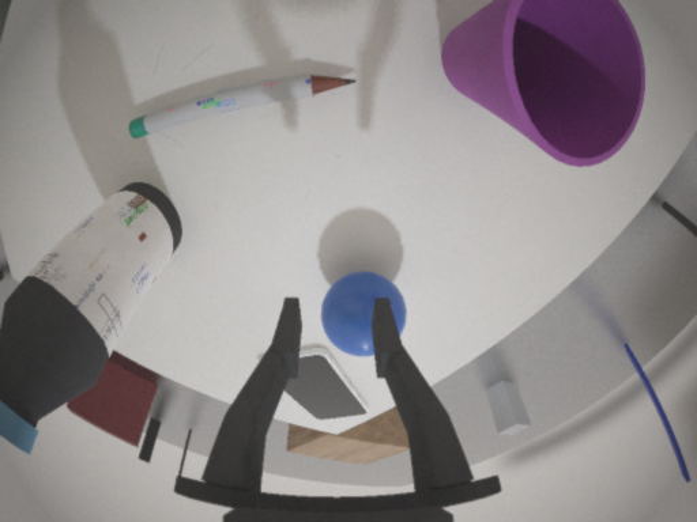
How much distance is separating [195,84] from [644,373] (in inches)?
119.25

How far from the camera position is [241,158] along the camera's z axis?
15.1 cm

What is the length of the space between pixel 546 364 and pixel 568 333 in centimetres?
35.6

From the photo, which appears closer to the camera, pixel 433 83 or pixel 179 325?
pixel 433 83

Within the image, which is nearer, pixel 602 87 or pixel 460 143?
pixel 602 87

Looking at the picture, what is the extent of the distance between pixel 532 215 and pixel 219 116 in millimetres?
212

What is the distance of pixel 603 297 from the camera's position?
4.028ft

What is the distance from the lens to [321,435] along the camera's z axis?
1.210m

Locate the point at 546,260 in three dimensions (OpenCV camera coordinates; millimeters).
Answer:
(164, -1, 199)

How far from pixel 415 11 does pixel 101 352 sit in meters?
0.225

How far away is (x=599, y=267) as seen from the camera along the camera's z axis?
1086mm

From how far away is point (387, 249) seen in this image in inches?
7.52

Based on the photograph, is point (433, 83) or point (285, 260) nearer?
point (433, 83)

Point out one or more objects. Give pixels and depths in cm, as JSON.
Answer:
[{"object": "phone", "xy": [324, 388], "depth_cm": 28.9}, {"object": "bottle", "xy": [79, 306], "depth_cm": 8.5}, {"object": "cup", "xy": [553, 72], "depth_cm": 8.9}, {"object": "ball", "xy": [357, 310], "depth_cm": 16.0}]

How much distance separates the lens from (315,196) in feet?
0.548

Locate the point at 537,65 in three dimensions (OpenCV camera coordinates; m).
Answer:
(0.094, -0.097, 0.098)

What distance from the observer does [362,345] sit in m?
0.163

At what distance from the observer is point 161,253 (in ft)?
0.497
